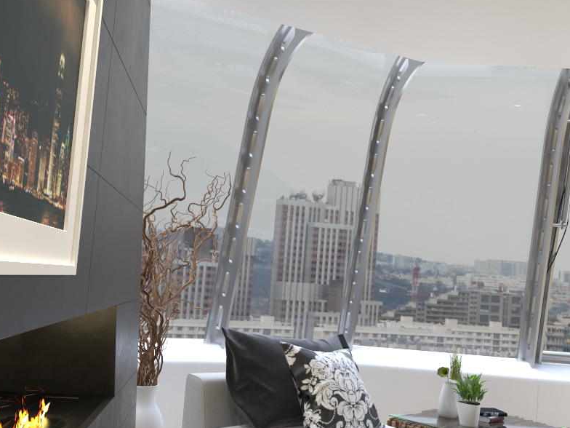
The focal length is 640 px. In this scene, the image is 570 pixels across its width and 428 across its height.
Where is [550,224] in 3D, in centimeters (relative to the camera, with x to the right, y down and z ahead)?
(224, 9, 535)

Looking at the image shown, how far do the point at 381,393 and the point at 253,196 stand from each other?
81.0 inches

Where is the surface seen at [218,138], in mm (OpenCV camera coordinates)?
(-528, -599, 5205)

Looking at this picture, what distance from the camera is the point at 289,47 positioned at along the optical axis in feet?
15.7

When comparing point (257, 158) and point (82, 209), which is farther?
point (257, 158)

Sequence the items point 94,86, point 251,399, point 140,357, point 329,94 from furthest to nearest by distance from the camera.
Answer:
point 329,94 → point 140,357 → point 251,399 → point 94,86

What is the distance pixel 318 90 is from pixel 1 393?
3.64 metres

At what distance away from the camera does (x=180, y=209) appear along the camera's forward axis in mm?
5219

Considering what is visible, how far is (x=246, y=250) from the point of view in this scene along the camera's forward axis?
552cm

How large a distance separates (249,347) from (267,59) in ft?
7.62

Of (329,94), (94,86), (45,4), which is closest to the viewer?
(45,4)

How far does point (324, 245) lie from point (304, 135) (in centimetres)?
103

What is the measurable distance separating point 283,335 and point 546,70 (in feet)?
10.5

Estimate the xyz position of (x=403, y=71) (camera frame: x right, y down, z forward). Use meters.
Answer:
(0.99, -1.18, 5.38)

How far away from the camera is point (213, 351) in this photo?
523cm

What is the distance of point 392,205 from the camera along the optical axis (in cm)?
584

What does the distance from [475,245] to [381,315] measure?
109 centimetres

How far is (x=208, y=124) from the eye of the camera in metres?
5.14

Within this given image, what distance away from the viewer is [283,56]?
16.0 ft

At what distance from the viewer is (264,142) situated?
199 inches

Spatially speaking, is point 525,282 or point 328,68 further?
point 525,282

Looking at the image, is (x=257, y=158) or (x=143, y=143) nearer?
(x=143, y=143)

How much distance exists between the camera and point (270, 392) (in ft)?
12.2
